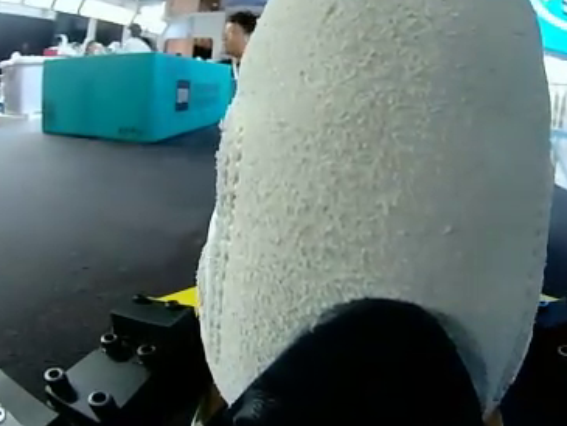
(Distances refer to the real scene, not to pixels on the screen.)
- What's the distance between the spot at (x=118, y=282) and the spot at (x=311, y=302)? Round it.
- I'd say 15 cm.
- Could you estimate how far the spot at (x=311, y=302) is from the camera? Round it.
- It's roughly 5 cm from the lens.
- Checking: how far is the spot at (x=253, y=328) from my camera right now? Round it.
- The spot at (x=253, y=328) sits about 6 cm away.
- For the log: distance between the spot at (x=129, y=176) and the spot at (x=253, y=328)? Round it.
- roughly 32 cm
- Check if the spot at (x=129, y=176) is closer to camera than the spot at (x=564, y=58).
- Yes
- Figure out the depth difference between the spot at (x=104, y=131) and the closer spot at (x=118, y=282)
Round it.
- It's 33 cm deeper.
